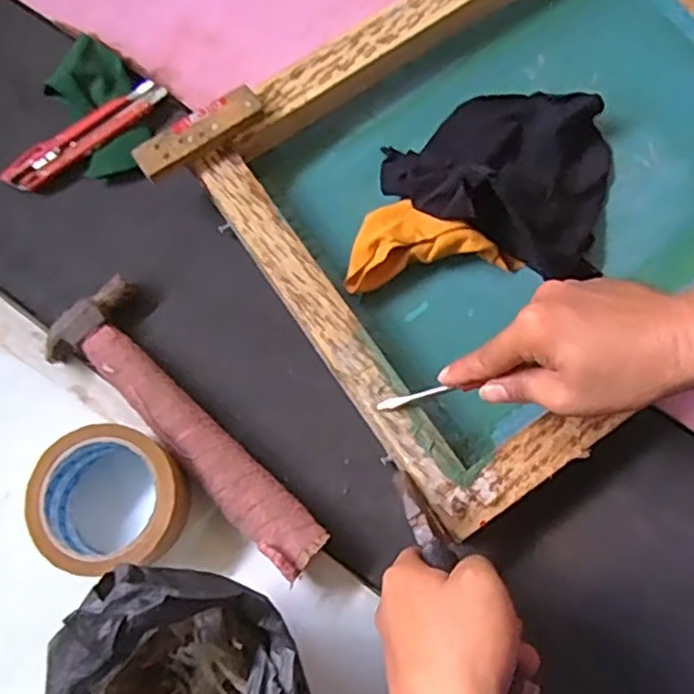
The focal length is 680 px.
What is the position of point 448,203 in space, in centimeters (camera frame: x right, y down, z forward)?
(7.6, -10.8, 51.5)

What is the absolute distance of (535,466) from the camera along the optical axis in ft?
1.538

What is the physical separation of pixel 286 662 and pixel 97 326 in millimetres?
279

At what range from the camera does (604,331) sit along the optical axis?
381 millimetres

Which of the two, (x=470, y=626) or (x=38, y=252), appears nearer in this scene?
(x=470, y=626)

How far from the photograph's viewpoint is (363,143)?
22.55 inches

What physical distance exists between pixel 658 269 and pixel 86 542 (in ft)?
1.574

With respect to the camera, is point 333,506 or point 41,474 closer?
point 41,474

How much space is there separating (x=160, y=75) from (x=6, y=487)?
36.2 centimetres

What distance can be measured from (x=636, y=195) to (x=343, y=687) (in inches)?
17.30

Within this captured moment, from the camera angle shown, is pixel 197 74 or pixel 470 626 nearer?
pixel 470 626

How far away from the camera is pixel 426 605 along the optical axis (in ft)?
1.208

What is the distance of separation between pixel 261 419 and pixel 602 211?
0.318 metres

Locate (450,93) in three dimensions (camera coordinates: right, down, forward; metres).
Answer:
(0.089, -0.217, 0.586)

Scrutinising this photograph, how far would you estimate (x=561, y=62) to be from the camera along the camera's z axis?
0.581 meters

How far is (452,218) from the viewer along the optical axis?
1.682 ft

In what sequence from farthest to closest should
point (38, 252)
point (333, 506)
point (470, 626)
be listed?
point (38, 252)
point (333, 506)
point (470, 626)

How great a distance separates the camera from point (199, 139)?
1.715 ft

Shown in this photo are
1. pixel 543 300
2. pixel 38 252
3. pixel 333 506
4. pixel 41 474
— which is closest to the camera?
pixel 543 300

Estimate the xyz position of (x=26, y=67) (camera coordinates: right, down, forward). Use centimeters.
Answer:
(-27.8, -24.2, 59.3)

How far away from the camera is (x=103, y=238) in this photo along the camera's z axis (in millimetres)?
557

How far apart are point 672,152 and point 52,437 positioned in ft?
1.782

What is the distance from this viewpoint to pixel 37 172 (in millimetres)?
556
